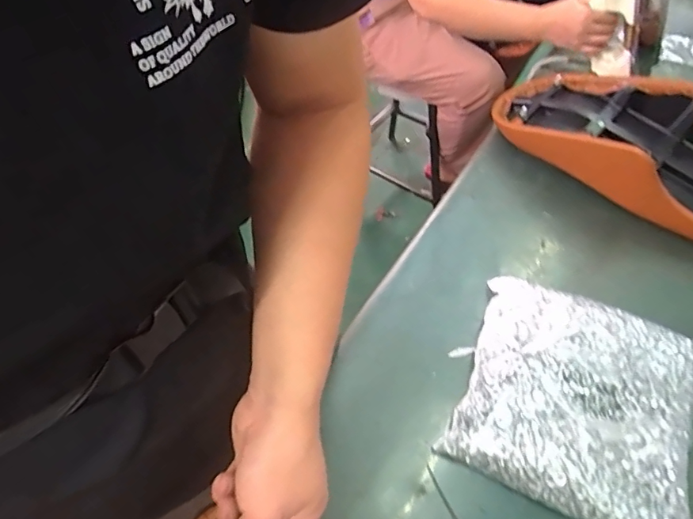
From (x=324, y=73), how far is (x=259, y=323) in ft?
0.58

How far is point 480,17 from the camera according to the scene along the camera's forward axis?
2.939ft

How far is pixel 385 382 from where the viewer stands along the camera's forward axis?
576 mm

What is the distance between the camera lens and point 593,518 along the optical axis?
454 mm

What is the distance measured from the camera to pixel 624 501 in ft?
1.45

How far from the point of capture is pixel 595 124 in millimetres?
705

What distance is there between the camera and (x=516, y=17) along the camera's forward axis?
902 millimetres

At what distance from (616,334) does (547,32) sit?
0.63 meters

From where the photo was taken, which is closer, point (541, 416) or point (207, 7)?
point (207, 7)

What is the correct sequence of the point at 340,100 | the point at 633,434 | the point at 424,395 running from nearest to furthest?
the point at 340,100
the point at 633,434
the point at 424,395

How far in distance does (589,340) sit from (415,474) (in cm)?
24.3

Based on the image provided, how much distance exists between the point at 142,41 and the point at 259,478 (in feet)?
0.87

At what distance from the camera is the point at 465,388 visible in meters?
0.56

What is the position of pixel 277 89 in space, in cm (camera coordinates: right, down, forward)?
(-4.4, -11.1, 31.7)

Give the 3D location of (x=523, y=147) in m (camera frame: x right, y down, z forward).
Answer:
(0.281, -0.177, 0.742)

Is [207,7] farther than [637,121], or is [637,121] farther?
[637,121]

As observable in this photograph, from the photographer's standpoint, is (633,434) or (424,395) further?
(424,395)

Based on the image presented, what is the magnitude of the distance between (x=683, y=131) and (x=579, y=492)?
526 millimetres

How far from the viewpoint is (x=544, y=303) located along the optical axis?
1.847 feet

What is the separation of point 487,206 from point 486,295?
156mm

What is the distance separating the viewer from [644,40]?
788 millimetres

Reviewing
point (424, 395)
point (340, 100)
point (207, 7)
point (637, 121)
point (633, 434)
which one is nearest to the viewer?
point (207, 7)

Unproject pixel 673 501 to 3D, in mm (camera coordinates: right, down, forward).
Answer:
(315, 234, 440)
